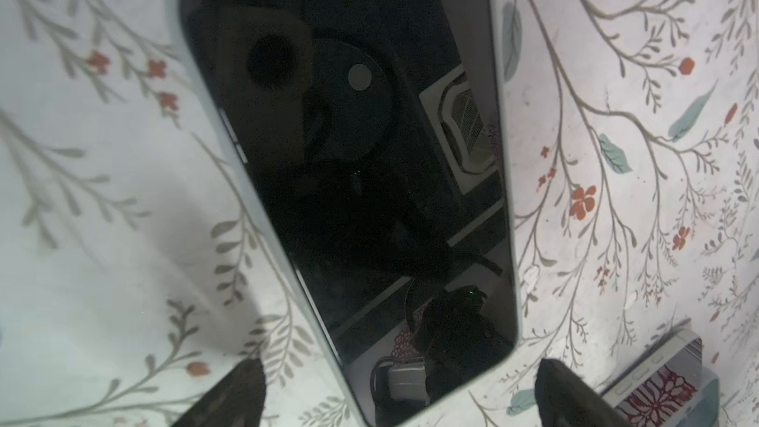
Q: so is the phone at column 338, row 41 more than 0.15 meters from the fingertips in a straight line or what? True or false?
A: false
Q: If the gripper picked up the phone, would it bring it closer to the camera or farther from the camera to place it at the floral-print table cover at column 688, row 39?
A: farther
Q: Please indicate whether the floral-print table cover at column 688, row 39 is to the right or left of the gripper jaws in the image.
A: right
